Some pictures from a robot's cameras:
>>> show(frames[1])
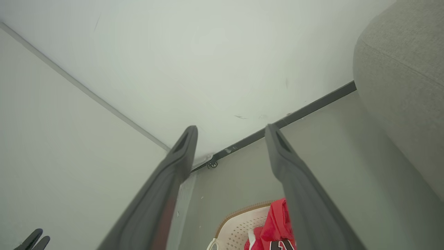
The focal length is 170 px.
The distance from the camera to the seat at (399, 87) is 25.9cm.
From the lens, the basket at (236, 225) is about 56.0cm away.
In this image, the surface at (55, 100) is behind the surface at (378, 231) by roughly 34.6cm.
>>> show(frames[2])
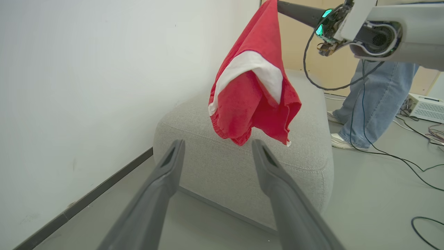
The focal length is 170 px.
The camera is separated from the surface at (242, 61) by 21.8cm.
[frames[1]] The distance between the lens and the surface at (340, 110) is 69.2cm.
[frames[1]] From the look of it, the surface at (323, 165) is 60.6cm from the camera.
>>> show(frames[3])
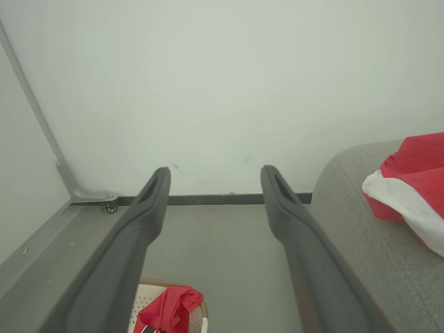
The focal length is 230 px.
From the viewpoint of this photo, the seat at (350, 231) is 34.4cm away.
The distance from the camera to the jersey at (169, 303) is 41.0cm.
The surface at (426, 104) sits 65.7cm from the camera.
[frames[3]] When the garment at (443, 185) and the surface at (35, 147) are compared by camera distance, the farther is the surface at (35, 147).
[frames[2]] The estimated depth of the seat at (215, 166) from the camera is 48.5cm.
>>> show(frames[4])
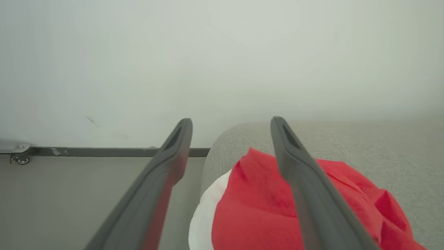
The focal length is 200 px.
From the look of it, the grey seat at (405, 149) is 34.2cm from the camera.
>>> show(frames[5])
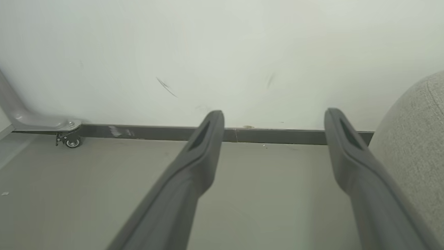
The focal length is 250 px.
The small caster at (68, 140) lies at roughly 81.0cm from the camera.
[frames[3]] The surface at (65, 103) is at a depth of 79.9cm.
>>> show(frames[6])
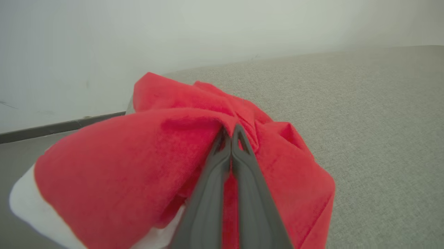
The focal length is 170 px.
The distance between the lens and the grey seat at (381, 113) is 25.8cm.
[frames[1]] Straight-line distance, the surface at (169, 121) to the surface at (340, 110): 79.6cm.
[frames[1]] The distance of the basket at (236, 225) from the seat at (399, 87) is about 52.9cm.
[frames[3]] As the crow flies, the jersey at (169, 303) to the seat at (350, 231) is 34.1cm.
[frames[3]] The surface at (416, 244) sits 25.6cm from the camera.
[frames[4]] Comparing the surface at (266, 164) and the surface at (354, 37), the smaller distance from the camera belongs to the surface at (266, 164).
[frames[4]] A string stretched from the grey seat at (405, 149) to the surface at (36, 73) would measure 98.2cm.
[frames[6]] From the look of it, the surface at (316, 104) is 26.3cm from the camera.
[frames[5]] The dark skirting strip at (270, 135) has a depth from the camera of 68.0cm.
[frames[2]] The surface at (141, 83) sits 75.0cm from the camera.
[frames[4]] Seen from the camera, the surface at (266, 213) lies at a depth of 17.1cm.
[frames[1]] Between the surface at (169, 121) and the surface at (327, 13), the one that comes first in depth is the surface at (327, 13).
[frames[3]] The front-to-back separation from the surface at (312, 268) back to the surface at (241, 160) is 75.0cm.
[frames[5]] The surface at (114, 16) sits 59.7cm from the camera.
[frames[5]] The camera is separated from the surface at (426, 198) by 18.3cm.
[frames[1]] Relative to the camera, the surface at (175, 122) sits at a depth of 91.4cm.
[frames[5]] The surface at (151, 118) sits 75.6cm from the camera.
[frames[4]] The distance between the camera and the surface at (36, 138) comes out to 76.4cm.
